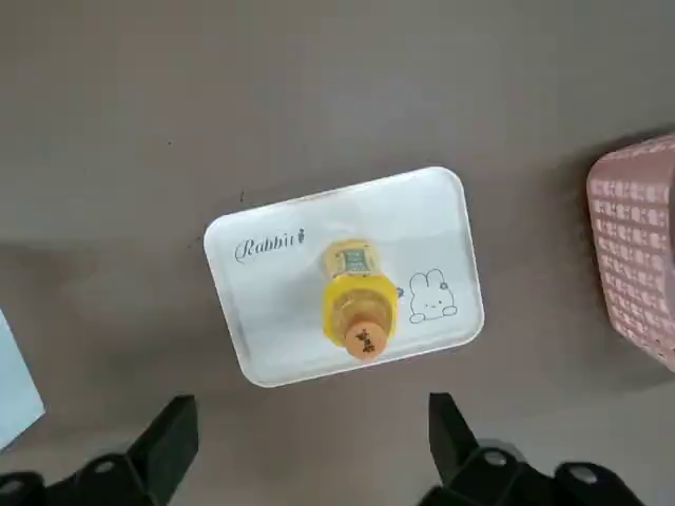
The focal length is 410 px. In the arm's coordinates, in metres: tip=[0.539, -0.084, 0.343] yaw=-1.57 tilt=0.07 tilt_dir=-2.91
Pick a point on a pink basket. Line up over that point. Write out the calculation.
Pink basket: pixel (629, 187)
Going straight down, the gripper lands at: (327, 253)
Gap right in the picture ≈ 0.288 m
Gap up in the picture ≈ 0.074 m
Picture right, in the arm's axes = (cos(yaw), sin(yaw)) = (cos(-1.57), sin(-1.57)) = (0.001, -1.000)
Picture up, in the arm's axes = (-sin(yaw), cos(yaw)) = (1.000, 0.001)
Move = gap right × picture right + gap up × picture up = 0.288 × (0.001, -1.000) + 0.074 × (1.000, 0.001) = (0.074, -0.288) m
Goal = tip + move = (0.539, -0.084) + (0.074, -0.288) = (0.613, -0.372) m
Distance to move = √(0.074² + (-0.288)²) = 0.297 m
Lined up to begin with (within 0.02 m)? 0.297 ≥ 0.02, so no
